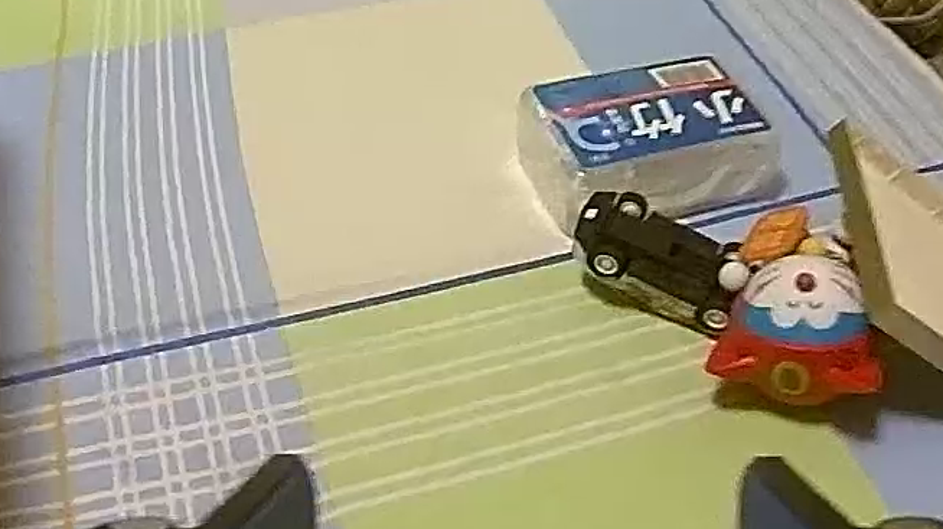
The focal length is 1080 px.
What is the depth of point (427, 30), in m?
0.466
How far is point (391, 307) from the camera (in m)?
0.345
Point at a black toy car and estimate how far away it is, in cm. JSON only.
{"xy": [642, 254], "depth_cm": 34.2}
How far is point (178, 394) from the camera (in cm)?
31.2
